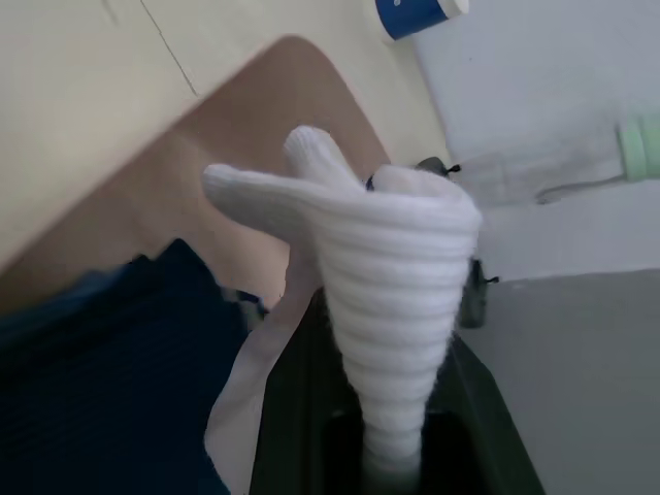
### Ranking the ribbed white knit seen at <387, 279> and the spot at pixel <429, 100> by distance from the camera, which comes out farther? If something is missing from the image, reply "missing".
the spot at pixel <429, 100>

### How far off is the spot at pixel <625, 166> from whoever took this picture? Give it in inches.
about 17.4 inches

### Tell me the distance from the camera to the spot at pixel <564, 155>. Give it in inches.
about 18.9 inches

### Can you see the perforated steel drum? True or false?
false

